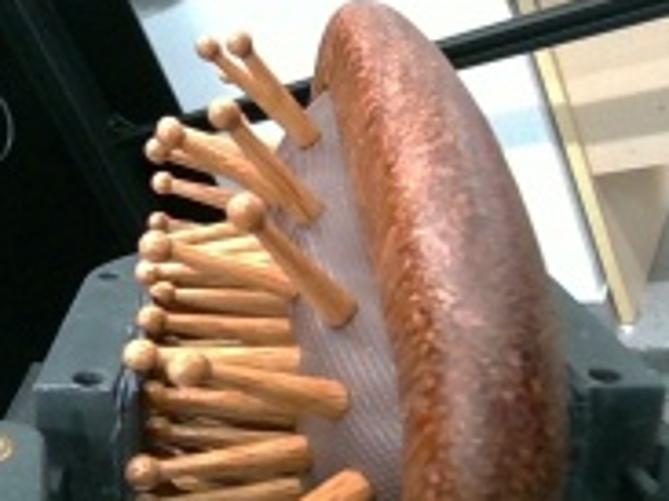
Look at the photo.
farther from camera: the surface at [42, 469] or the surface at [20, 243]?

The surface at [20, 243]

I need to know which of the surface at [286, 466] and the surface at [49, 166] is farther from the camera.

The surface at [49, 166]

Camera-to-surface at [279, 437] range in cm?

8.6 centimeters

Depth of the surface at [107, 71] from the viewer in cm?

140.6 centimeters

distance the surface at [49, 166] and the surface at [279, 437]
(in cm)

152.2 centimeters

